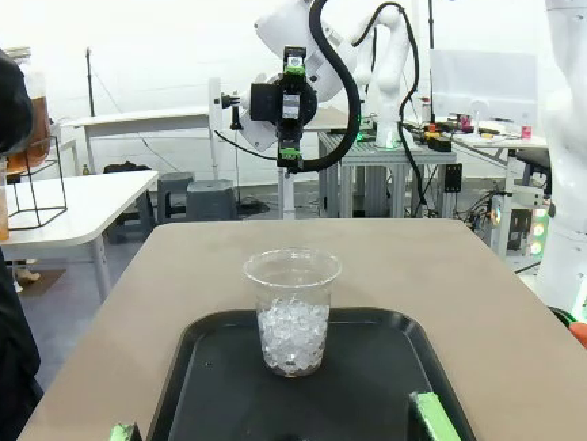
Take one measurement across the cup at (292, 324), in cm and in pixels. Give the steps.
Real size ≈ 12.7 cm
Endpoints: (292, 248), (292, 376)
Size in the image = 376 - 248 = 128 px
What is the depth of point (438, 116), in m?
2.58
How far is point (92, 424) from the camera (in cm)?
41.8
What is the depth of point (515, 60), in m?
2.00
